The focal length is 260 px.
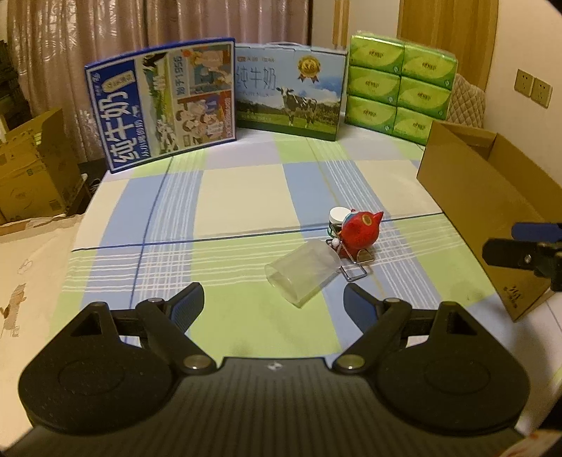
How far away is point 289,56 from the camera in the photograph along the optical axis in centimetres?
45.5

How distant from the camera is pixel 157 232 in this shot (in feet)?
1.132

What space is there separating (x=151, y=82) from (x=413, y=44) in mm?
577

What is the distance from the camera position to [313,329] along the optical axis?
24.9 cm

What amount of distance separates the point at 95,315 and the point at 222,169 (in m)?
0.410

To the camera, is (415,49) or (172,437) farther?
(415,49)

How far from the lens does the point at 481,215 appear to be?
0.965 ft

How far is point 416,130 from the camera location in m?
0.561

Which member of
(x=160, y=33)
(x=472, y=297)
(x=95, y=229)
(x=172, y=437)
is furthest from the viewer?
(x=160, y=33)

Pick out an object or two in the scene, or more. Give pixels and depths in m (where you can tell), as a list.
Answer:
- white-capped jar (338, 214)
- wire rack (351, 260)
- bed (246, 197): 0.406 m
- clear cup (302, 274)

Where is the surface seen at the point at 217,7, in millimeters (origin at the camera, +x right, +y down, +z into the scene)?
(-297, -1124, 1005)

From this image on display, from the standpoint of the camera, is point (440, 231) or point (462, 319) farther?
point (440, 231)

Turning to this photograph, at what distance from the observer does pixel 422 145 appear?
0.578 meters

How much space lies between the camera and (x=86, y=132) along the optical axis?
4.106 ft

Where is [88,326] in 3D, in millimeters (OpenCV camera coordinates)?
(-64, 36, 68)

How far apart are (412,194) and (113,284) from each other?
0.491m

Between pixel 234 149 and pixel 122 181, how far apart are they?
0.770 ft

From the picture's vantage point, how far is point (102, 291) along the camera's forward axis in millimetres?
266
